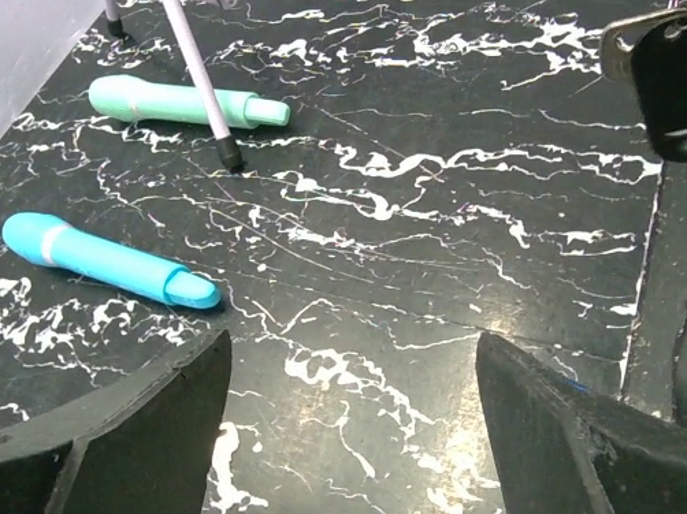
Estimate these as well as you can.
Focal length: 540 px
Q: Between pixel [352, 3] and pixel [587, 131], which is nearer the lens?
(a) pixel [352, 3] (b) pixel [587, 131]
A: b
Q: I'd like the distance from the camera to pixel [657, 205].
(a) 33.4 centimeters (b) 53.6 centimeters
A: a
Q: So how far away from us is pixel [379, 219] in this picture?
(a) 59.0 centimeters (b) 40.0 centimeters
A: b
Q: Depth to pixel [465, 388], please.
(a) 14.6 centimeters (b) 142.2 centimeters (c) 66.6 centimeters (d) 31.2 centimeters
A: d
Q: I'm wondering how far pixel [308, 502] is from pixel [657, 205].
(a) 7.9 centimeters (b) 15.0 centimeters (c) 28.3 centimeters
A: c
Q: Pick the nearer of pixel [30, 155] and pixel [308, 502].
(a) pixel [308, 502] (b) pixel [30, 155]
A: a
